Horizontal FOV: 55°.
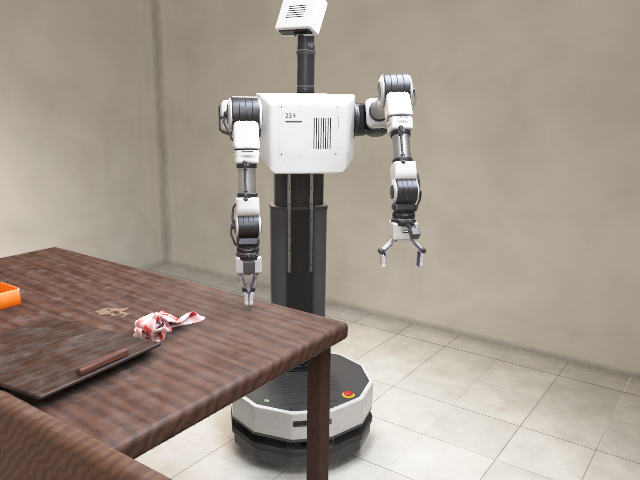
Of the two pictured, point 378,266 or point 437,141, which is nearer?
point 437,141

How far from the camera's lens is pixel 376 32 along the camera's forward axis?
350.0cm

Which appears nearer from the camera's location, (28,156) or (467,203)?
(467,203)

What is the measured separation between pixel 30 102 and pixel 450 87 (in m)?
2.568

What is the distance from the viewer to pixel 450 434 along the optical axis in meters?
2.500

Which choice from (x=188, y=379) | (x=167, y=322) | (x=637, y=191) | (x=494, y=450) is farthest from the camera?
(x=637, y=191)

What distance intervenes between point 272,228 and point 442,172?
1.425m

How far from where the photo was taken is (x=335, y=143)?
82.35 inches

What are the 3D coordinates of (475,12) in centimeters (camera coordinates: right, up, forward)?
(80.3, 117.5, 315.7)

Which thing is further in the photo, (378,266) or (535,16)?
(378,266)

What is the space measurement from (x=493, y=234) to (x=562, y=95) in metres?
0.791

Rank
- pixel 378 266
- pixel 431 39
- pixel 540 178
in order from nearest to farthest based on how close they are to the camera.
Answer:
pixel 540 178 < pixel 431 39 < pixel 378 266

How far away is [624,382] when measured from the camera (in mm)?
2981

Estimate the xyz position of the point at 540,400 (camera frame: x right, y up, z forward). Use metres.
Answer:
(1.007, -0.733, 2.792)

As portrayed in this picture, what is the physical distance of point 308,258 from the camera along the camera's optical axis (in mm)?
2376

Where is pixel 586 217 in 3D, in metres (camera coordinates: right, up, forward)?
(1.319, 0.111, 3.026)

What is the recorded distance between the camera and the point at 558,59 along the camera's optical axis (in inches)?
116.89

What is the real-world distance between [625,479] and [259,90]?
3.029 metres

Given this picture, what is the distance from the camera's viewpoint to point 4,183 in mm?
3762

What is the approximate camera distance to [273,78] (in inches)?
156.81

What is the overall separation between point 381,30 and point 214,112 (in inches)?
56.02

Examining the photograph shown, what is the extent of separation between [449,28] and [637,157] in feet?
3.791

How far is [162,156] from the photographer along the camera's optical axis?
4.736 meters
